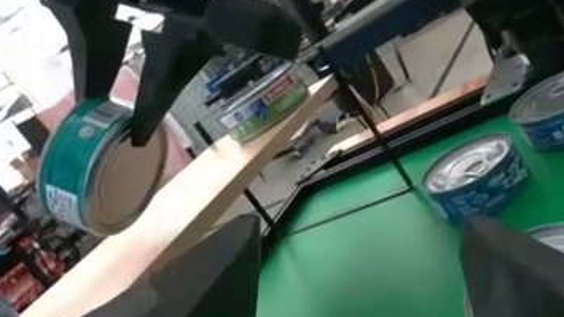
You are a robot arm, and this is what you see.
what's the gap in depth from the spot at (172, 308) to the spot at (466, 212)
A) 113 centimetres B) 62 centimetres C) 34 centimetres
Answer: C
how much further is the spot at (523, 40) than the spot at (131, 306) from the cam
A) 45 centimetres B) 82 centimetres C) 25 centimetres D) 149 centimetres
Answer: A
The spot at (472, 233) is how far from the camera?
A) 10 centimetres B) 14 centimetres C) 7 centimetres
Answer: A
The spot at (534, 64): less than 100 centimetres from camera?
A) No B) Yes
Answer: B
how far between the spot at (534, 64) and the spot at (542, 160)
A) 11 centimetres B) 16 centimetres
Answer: B
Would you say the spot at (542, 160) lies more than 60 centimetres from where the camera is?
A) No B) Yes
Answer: A
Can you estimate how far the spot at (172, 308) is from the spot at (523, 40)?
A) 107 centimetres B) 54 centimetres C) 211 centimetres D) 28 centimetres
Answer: B
